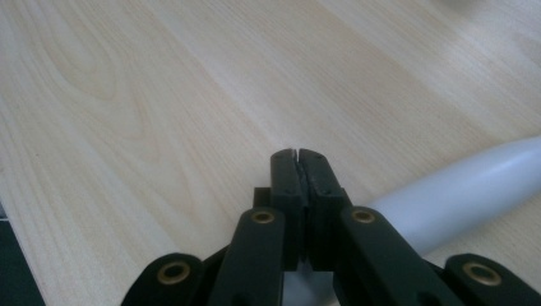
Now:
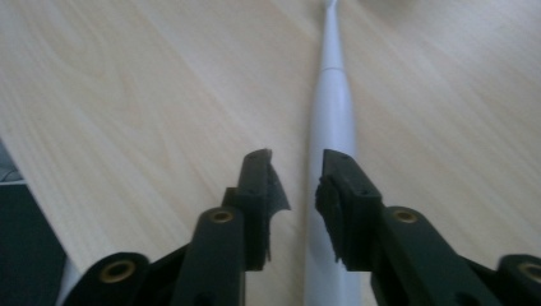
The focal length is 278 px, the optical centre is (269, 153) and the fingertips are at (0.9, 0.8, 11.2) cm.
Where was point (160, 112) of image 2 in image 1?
[181, 140]
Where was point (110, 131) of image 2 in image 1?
[120, 167]
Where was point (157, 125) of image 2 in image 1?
[177, 157]
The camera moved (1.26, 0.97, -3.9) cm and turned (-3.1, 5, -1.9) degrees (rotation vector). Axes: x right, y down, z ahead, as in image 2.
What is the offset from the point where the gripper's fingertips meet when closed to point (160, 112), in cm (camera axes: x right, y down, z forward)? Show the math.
In image 1: (181, 140)
Lens distortion: small
Without the rotation = (181, 140) rotated by (3.1, -5, 1.9) degrees = (154, 121)
Shift in y = 121 - 112 = 9 px, too small to triangulate
Depth by eye: about 16.6 cm
Right of the camera = (x - centre x) * depth / focal length = (160 - 269) * 16.6 / 278 = -6.5 cm
Down from the camera = (y - centre y) * depth / focal length = (112 - 153) * 16.6 / 278 = -2.4 cm
From the fingertips = (right, down, depth) - fingertips = (-6.5, -2.4, 16.6) - (0.9, 0.8, 11.2) = (-7.4, -3.2, 5.4) cm
Is that point where the fingertips would close? no
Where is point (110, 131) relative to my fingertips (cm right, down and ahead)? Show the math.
In image 1: (120, 167)
Lens distortion: small
Without the rotation = (120, 167) rotated by (3.1, -5, 1.9) degrees = (87, 147)
Shift in x = 87 - 110 = -23 px
Pixels from centre = 87 - 269 = -182 px
Depth = (focal length * move right - pixels from centre * move ahead) / shift = (278 * 1.26 - (-182) * (-3.9)) / (-23) = (350.28 - 709.8) / (-23) = -359.52 / (-23) = 15.6 cm
Right of the camera = (x - centre x) * depth / focal length = (110 - 269) * 15.6 / 278 = -8.9 cm
Down from the camera = (y - centre y) * depth / focal length = (131 - 153) * 15.6 / 278 = -1.2 cm
From the fingertips = (right, down, depth) - fingertips = (-8.9, -1.2, 15.6) - (0.9, 0.8, 11.2) = (-9.8, -2.0, 4.4) cm
Is that point where the fingertips would close? no
